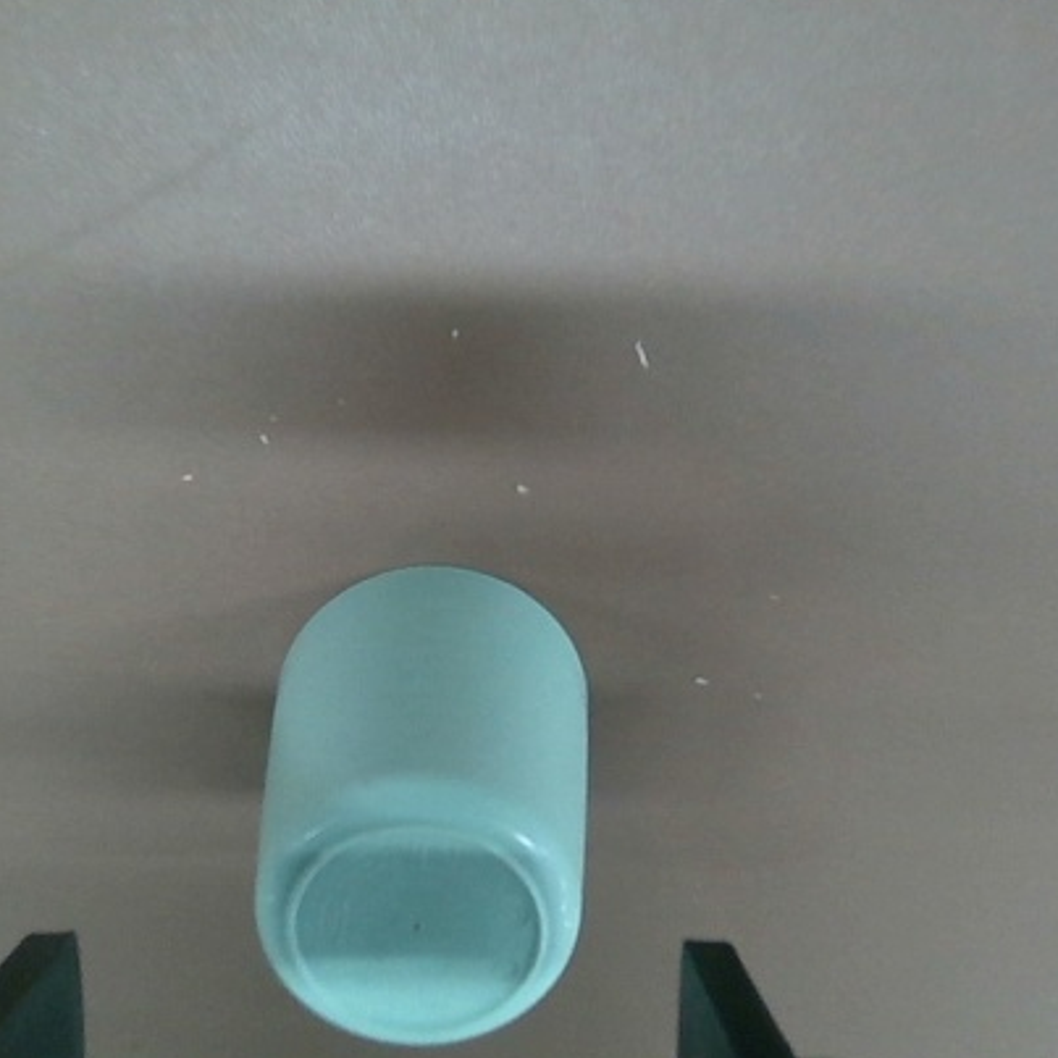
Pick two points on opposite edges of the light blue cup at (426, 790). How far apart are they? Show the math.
Real size ≈ 10.3 cm
Endpoints: (408, 1044), (442, 567)
Size in the image = √((442 − 408)² + (1044 − 567)²) = 478 px
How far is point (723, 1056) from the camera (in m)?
0.122
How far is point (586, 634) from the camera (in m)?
0.242
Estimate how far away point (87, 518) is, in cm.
23.2
